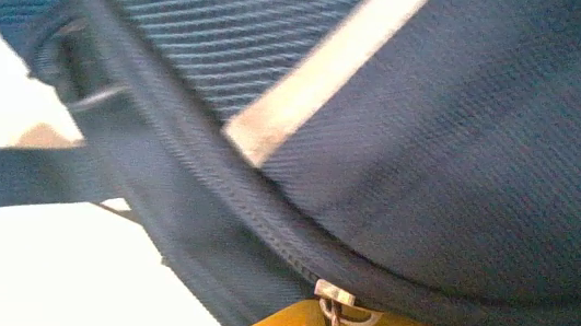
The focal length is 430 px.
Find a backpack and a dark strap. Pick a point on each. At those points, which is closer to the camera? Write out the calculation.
Backpack: pixel (469, 175), depth ≈ 7.6 cm
Dark strap: pixel (10, 177), depth ≈ 17.8 cm
Compare the depths: 7.6 < 17.8
Closer to the camera: backpack
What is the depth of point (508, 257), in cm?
7.8
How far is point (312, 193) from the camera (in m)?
0.08
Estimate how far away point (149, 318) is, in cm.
17.2
